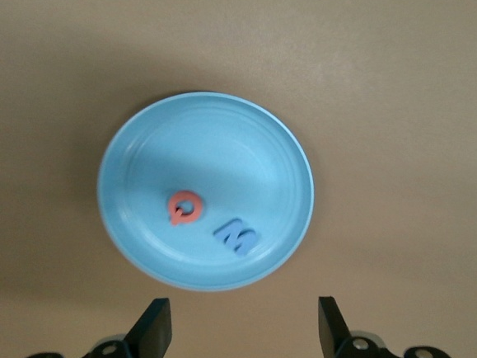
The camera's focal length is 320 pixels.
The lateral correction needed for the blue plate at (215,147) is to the left.
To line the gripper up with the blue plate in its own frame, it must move 8.4 centimetres up.
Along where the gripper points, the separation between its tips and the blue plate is 14.7 centimetres.
